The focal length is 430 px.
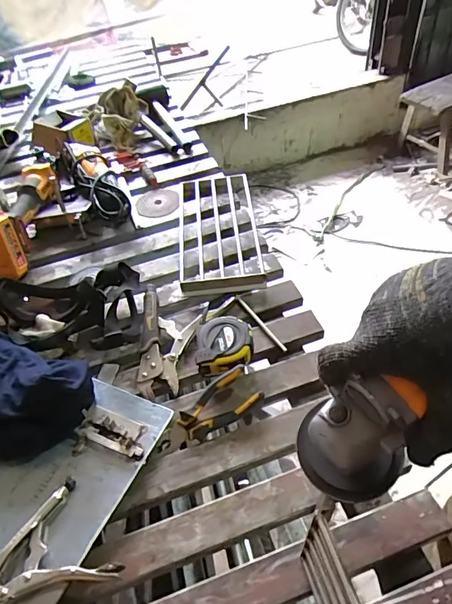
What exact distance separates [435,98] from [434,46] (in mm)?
551

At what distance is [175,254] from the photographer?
2.700 feet

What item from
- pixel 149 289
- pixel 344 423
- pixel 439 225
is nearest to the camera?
pixel 344 423

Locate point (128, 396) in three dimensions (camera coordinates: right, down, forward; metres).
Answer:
(-0.141, 0.137, 0.622)

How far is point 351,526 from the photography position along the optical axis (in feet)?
1.625

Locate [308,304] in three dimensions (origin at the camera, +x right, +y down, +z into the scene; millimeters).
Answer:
(383, 12, 2006)

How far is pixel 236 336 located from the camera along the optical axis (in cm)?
63.1

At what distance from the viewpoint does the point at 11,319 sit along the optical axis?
715 mm

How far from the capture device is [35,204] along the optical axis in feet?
2.932

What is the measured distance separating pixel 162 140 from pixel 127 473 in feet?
2.738

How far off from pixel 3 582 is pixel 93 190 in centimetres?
68.1

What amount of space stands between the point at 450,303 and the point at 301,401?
1.205 feet

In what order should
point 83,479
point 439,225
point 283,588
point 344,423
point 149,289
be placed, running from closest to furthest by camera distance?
point 344,423 → point 283,588 → point 83,479 → point 149,289 → point 439,225

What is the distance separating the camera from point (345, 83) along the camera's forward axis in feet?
7.620

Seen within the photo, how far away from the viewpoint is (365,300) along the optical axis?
200.2 centimetres

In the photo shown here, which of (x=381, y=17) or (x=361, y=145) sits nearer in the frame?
(x=381, y=17)

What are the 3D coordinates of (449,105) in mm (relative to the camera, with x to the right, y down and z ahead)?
(1030, -903, 1990)

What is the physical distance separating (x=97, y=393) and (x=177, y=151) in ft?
2.204

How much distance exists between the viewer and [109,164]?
3.289 ft

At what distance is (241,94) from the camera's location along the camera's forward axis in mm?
2379

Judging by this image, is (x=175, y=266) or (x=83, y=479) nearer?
(x=83, y=479)

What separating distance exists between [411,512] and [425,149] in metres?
2.333

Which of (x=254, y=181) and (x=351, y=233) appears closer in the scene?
(x=351, y=233)
